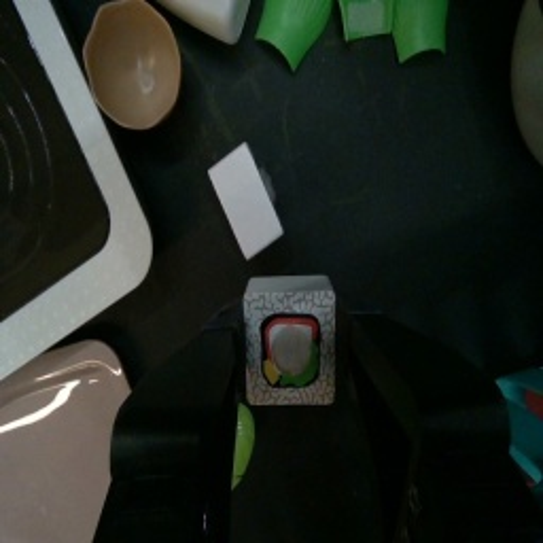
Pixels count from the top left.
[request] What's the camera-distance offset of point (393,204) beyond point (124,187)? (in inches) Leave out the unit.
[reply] 1.3
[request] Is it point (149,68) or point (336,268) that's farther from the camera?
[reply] point (336,268)
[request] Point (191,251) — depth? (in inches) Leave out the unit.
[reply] 7.2
